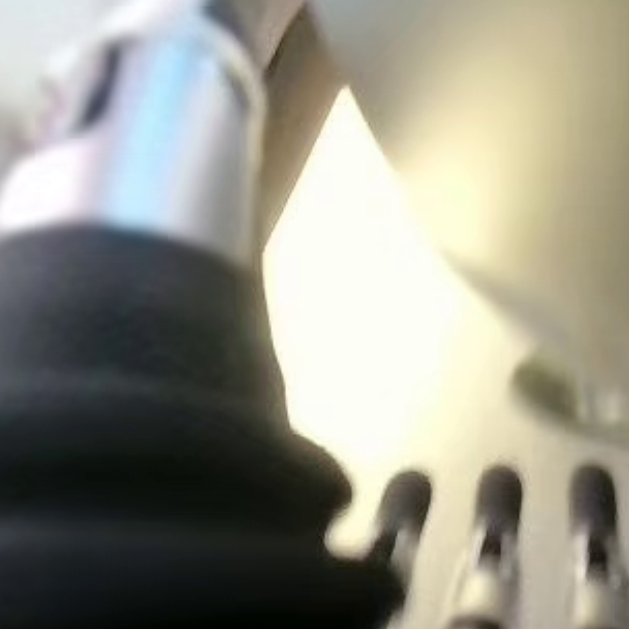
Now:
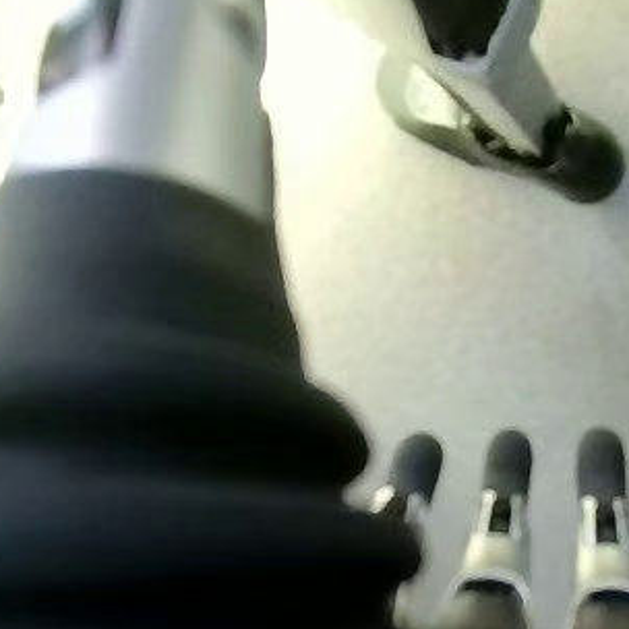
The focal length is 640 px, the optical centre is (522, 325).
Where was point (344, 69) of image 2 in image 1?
[450, 362]
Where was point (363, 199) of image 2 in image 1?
[478, 446]
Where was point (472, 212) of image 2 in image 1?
[556, 437]
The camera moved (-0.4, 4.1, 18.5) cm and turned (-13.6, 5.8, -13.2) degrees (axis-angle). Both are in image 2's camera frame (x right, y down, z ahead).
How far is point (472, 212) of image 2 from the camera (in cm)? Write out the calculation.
In image 1: (556, 437)
Lens distortion: small
Corrected for the turn = (556, 437) rotated by (13.6, -5.8, 13.2) degrees = (483, 282)
Disparity in y = 282 − 212 = 70 px
Pixels from centre = 282 − 325 = -43 px
Depth = (focal length × move down − pixels from centre × move ahead) ÷ disparity = (640 × 4.1 − (-43) × 18.5) ÷ 70 = (2624 − (-795.5)) ÷ 70 = 3419.5 ÷ 70 = 48.9 cm
